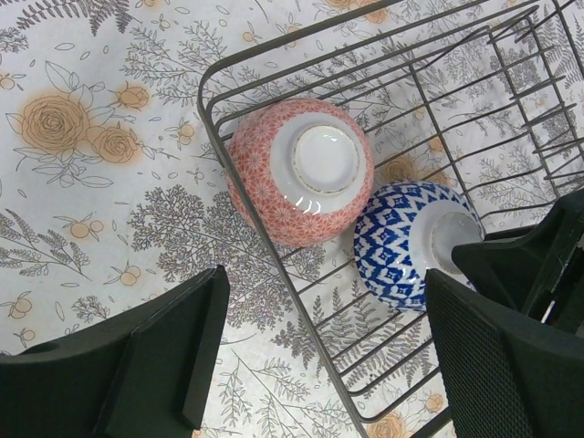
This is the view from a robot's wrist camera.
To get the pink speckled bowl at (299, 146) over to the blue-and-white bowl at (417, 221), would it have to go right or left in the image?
right
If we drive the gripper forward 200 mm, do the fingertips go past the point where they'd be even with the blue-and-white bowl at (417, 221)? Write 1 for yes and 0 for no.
1
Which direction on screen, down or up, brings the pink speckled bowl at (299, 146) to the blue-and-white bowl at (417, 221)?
down
